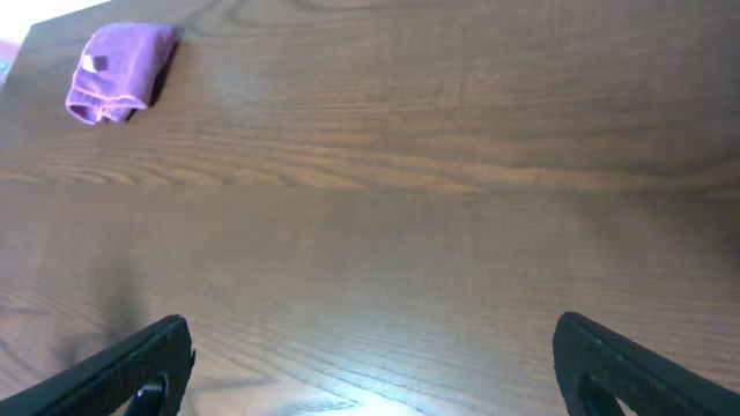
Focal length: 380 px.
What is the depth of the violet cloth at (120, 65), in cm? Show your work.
Real span ≈ 15.4 cm
Opposite edges: (95, 123), (139, 24)
Span in pixels = √((139 - 95)² + (123 - 24)²) = 108 px
Distance from the camera = focal length × real span / span in pixels = 380 × 15.4 / 108 = 54.2 cm
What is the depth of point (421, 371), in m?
0.282
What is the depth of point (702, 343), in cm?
22.2
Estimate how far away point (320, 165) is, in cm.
37.3
